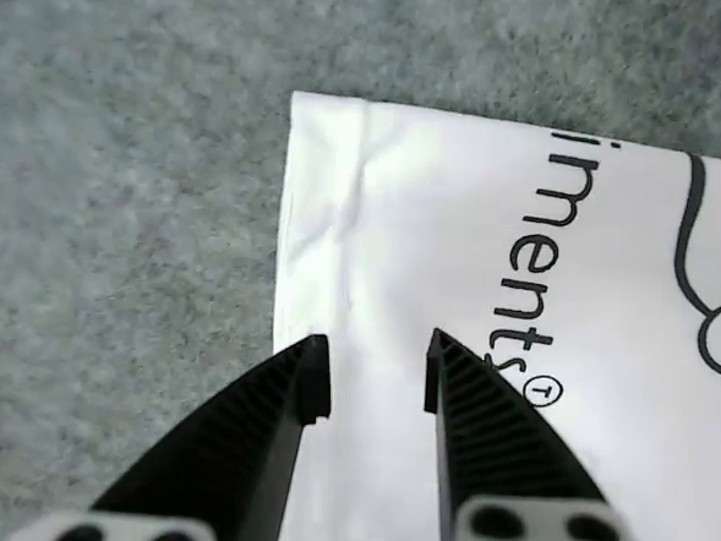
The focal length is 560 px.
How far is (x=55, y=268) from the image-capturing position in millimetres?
155

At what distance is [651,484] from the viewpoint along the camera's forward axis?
0.175m

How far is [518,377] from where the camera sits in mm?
163

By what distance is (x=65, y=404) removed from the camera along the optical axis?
0.171 metres

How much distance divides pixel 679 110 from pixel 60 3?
15.4cm

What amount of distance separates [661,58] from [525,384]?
0.306 ft

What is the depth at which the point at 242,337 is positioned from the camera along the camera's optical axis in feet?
0.533

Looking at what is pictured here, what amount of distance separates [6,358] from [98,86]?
87 millimetres

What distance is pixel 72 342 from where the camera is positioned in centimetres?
16.3

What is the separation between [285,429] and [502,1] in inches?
4.23

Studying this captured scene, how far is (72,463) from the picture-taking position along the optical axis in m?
0.179

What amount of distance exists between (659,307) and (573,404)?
37 millimetres

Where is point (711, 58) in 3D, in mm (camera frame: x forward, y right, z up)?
(138, 87, 53)

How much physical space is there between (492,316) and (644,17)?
83 mm

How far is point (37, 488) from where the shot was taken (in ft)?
0.600

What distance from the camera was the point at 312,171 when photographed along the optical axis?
14.4cm

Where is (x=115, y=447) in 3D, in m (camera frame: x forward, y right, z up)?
(0.177, -0.078, -0.056)

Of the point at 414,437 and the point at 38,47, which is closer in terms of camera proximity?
the point at 38,47

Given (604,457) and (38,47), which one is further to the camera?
(604,457)

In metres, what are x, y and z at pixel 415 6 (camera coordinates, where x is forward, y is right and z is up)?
(0.131, 0.013, 0.062)
